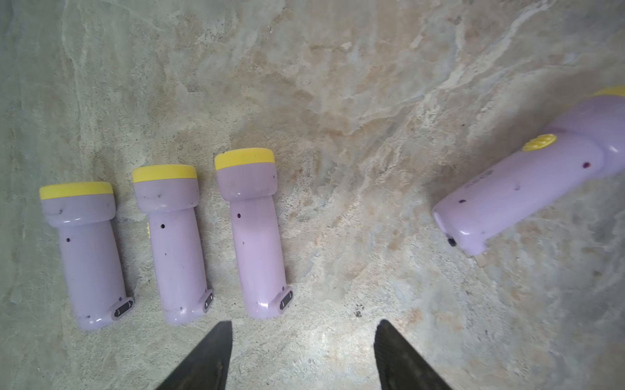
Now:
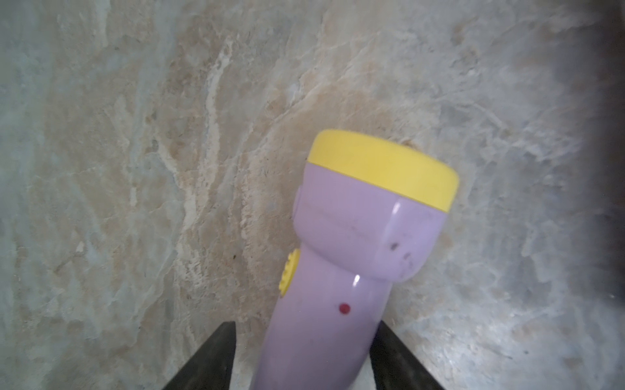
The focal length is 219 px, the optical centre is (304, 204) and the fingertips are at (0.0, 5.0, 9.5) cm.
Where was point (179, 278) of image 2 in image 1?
[414, 114]
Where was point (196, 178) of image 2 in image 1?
[471, 62]
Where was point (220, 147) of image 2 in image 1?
[501, 55]
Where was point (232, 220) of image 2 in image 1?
[477, 103]
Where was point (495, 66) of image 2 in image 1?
out of view
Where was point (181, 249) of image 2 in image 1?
[429, 98]
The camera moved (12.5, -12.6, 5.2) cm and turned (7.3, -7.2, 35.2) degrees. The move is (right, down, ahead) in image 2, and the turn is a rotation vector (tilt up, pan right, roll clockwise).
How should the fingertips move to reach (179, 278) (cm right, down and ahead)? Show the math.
Match in image 1: (414, 114)
Lens distortion: small
Without the rotation = (414, 114) rotated by (-7.3, 7.2, -35.2) degrees = (376, 86)
Disparity in x = 376 - 179 = 197 px
Pixels from centre = 376 - 304 = 72 px
Depth = (focal length * move right - pixels from centre * move ahead) / disparity = (219 * 12.5 - 72 * 5.2) / 197 = (2737.5 - 374.4) / 197 = 2363.1 / 197 = 12.0 cm
Right of the camera: about -6.8 cm
Down from the camera: about 3.8 cm
Offset = (right, down, depth) - fingertips = (-6.8, 3.8, 12.0) - (0.0, 5.0, 9.5) = (-6.8, -1.2, 2.5) cm
Would the fingertips close on that exact spot? no
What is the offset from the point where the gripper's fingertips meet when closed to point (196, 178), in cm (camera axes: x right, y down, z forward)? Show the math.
Match in image 1: (471, 62)
Lens distortion: small
Without the rotation = (471, 62) rotated by (-7.3, 7.2, -35.2) degrees = (391, 15)
Disparity in x = 391 - 196 = 195 px
Pixels from centre = 391 - 304 = 87 px
Depth = (focal length * move right - pixels from centre * move ahead) / disparity = (219 * 12.5 - 87 * 5.2) / 195 = (2737.5 - 452.4) / 195 = 2285.1 / 195 = 11.7 cm
Right of the camera = (x - centre x) * depth / focal length = (196 - 304) * 11.7 / 219 = -5.8 cm
Down from the camera = (y - centre y) * depth / focal length = (178 - 204) * 11.7 / 219 = -1.4 cm
Offset = (right, down, depth) - fingertips = (-5.8, -1.4, 11.7) - (0.0, 5.0, 9.5) = (-5.8, -6.4, 2.2) cm
Would the fingertips close on that exact spot? no
